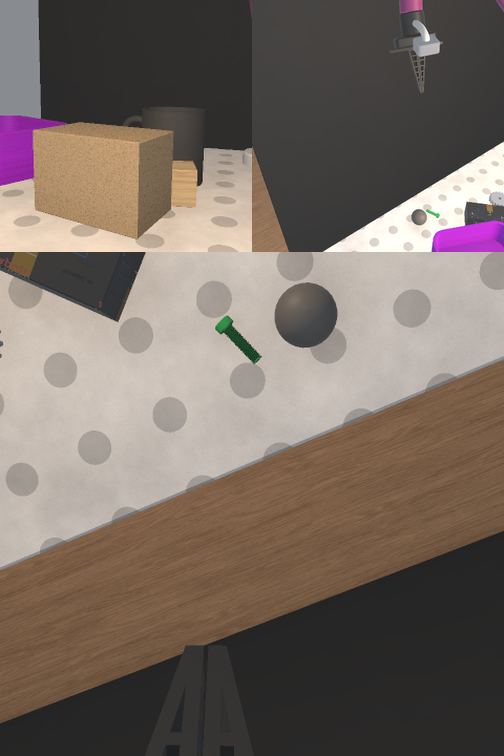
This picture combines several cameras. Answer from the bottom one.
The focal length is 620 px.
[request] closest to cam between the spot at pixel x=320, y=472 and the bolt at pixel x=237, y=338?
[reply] Going with the bolt at pixel x=237, y=338.
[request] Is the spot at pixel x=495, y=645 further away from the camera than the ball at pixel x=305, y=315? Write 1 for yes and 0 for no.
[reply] 1
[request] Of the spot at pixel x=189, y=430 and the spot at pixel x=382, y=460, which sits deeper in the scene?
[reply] The spot at pixel x=382, y=460 is farther.
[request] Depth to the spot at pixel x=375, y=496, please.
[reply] Approximately 46.4 in.
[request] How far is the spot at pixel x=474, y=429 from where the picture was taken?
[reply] Approximately 45.5 in.
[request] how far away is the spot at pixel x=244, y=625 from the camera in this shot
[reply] 48.0 in, roughly.
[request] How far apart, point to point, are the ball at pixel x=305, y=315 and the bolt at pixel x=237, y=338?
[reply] They're about 2.1 in apart.
